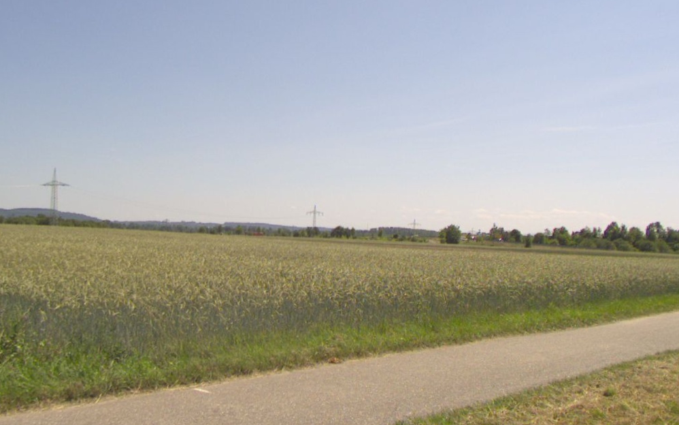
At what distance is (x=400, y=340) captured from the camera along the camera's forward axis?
11576mm

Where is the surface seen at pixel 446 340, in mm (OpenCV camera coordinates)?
(1878, 2216, 12442)

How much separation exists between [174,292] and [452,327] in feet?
17.9

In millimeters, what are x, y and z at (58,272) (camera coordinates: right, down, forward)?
(-6826, 1397, 15598)

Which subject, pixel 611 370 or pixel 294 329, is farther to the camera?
pixel 294 329

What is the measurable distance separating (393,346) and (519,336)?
3.68 meters

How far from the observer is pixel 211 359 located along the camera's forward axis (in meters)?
8.81

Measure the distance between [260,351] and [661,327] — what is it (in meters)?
11.1

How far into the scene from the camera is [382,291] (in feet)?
43.9

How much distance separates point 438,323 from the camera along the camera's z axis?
13.7 m

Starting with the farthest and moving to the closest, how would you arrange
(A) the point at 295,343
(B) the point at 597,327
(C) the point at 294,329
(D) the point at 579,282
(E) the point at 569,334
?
(D) the point at 579,282, (B) the point at 597,327, (E) the point at 569,334, (C) the point at 294,329, (A) the point at 295,343

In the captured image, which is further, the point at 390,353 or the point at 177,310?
the point at 390,353

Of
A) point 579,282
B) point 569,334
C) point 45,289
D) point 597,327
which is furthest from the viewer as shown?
point 579,282

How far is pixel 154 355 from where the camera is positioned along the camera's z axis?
8.97 meters

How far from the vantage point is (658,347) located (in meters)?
13.2

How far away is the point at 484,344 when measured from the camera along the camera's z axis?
1251cm

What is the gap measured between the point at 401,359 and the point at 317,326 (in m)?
1.76

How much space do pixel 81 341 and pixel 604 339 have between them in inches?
395

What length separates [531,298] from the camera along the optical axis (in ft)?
59.0

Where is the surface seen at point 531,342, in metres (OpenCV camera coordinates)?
(3.49, 2.33, 13.12)

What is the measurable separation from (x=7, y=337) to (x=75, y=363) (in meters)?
1.01

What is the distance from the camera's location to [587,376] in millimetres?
9284
